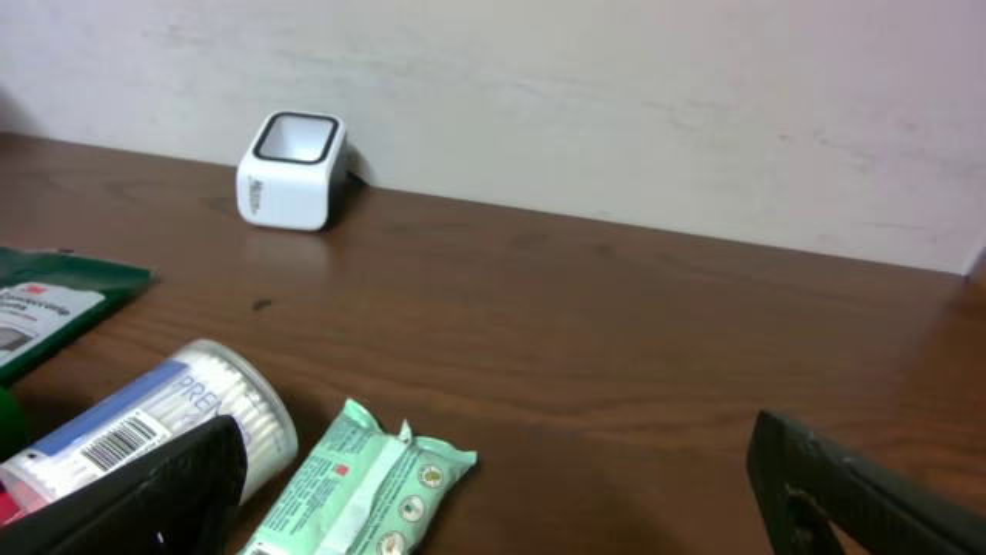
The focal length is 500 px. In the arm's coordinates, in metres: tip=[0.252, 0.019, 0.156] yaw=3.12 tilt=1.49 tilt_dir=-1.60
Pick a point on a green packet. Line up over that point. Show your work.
Green packet: pixel (355, 507)
Spot straight below the gripper: below the picture
Error right in the picture ≈ -0.050 m
Error up in the picture ≈ 0.081 m
Picture right, in the arm's axes = (cos(yaw), sin(yaw)) = (cos(3.12), sin(3.12)) = (-1.000, 0.022)
Picture up, in the arm's axes = (-sin(yaw), cos(yaw)) = (-0.022, -1.000)
Move = error right × picture right + error up × picture up = -0.050 × (-1.000, 0.022) + 0.081 × (-0.022, -1.000) = (0.048, -0.082) m
Target = tip + move = (0.252, 0.019) + (0.048, -0.082) = (0.300, -0.063) m
Length of the move = √(0.048² + (-0.082)²) = 0.095 m
Lined up already (within 0.02 m)? 0.095 ≥ 0.02, so no
